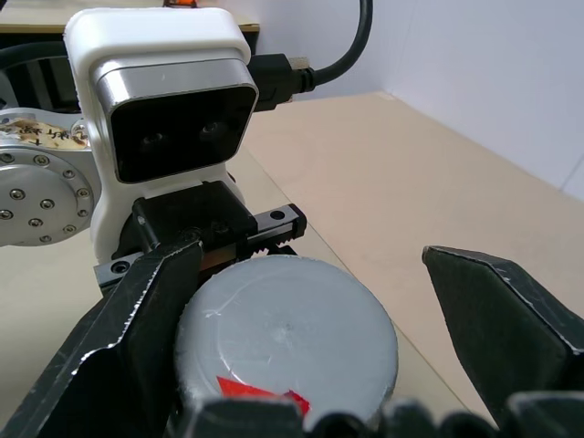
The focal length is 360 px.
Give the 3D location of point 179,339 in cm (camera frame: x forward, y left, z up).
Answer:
(7.3, 2.2, -2.5)

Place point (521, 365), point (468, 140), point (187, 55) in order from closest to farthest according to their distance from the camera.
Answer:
1. point (521, 365)
2. point (187, 55)
3. point (468, 140)

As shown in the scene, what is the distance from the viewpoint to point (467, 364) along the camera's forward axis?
79 mm

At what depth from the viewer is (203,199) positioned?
5.29 inches

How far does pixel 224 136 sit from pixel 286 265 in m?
0.051

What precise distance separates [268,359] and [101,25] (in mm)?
88

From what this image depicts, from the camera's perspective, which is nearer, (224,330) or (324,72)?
(224,330)

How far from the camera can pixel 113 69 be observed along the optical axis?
88 mm

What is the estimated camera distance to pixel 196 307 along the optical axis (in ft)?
0.254

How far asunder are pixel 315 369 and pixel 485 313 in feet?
0.122

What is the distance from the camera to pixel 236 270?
86 millimetres

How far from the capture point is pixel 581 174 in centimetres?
50.5

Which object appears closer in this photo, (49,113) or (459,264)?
(459,264)

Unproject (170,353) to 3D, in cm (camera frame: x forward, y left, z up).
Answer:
(7.3, 2.4, -2.7)

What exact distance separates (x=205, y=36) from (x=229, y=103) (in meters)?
0.018

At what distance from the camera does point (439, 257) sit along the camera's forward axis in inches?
3.60

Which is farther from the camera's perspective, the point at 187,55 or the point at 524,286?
the point at 187,55

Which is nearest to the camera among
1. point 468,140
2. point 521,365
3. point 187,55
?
point 521,365

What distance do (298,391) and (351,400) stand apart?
0.034 ft

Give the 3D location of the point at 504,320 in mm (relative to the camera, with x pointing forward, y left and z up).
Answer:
(68, -42, -20)

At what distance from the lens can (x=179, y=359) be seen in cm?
6.9

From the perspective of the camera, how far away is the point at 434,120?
74.0 cm

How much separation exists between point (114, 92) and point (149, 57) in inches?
0.50
